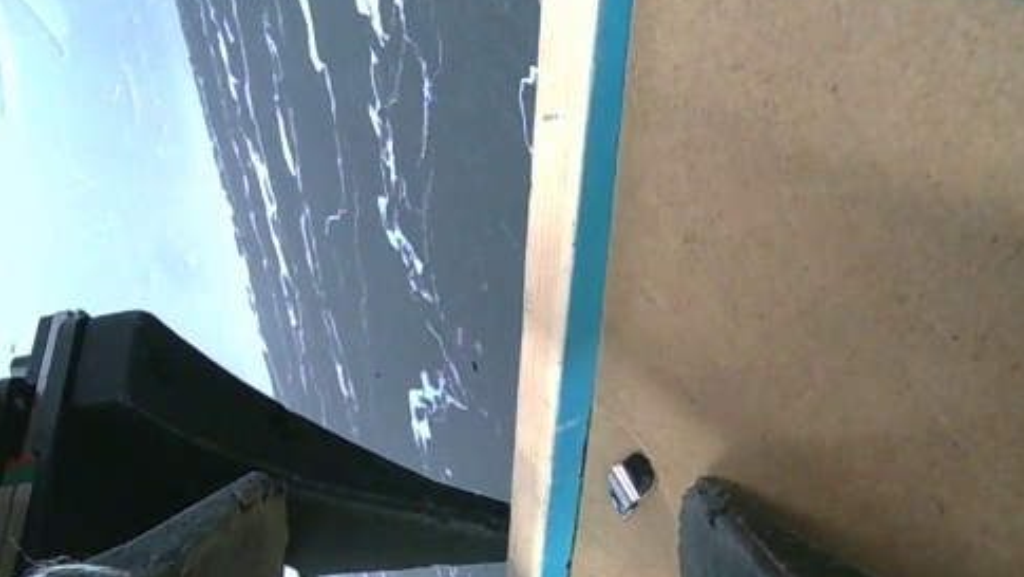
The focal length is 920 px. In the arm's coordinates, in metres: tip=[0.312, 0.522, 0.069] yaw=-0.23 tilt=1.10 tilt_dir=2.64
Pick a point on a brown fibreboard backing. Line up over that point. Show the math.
Brown fibreboard backing: at (1016, 263)
Going straight down, the gripper lands at: (653, 430)
Error right in the image ≈ 0.053 m
Error up in the image ≈ 0.059 m
Image right, in the arm's axes = (cos(yaw), sin(yaw)) = (cos(-0.23), sin(-0.23)) = (0.974, -0.228)
Image up, in the arm's axes = (-sin(yaw), cos(yaw)) = (0.228, 0.974)
Move = error right × image right + error up × image up = 0.053 × (0.974, -0.228) + 0.059 × (0.228, 0.974) = (0.065, 0.045) m
Goal = tip + move = (0.312, 0.522) + (0.065, 0.045) = (0.377, 0.567) m
Distance to move = √(0.065² + 0.045²) = 0.079 m
Lined up to begin with (within 0.02 m)? 0.079 ≥ 0.02, so no
